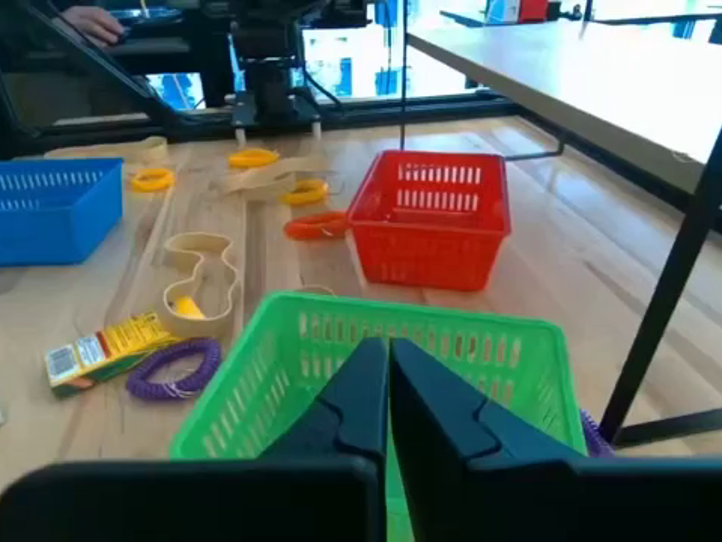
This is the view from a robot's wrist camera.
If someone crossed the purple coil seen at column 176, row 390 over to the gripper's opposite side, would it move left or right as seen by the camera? right
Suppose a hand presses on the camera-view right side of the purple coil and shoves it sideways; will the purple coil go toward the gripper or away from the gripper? away from the gripper
